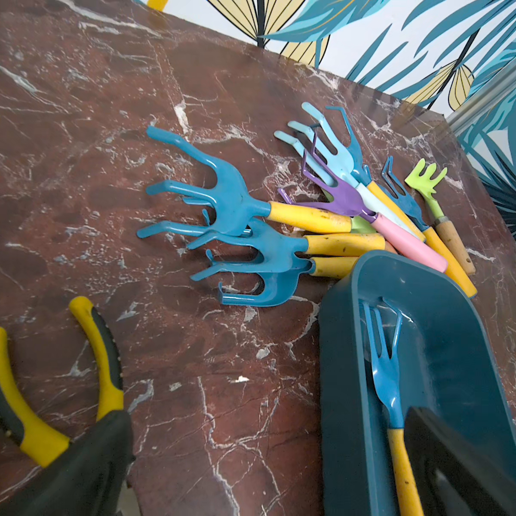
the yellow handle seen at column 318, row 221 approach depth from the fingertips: 22 centimeters.
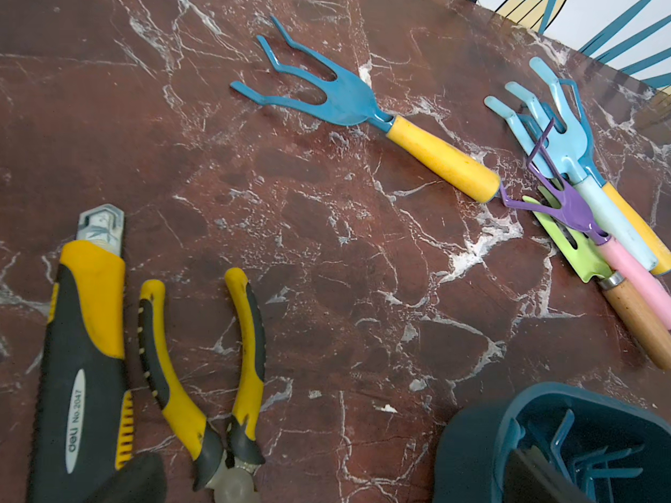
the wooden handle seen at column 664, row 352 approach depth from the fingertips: 18 centimeters.
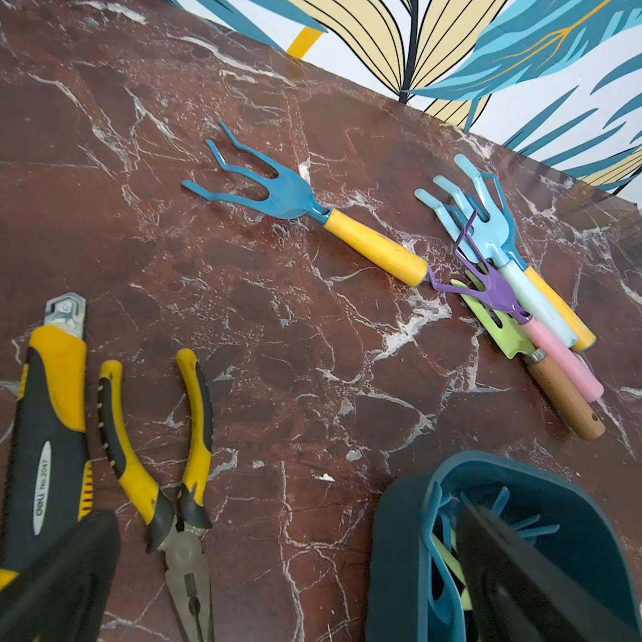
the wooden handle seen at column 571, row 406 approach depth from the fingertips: 20 centimeters.
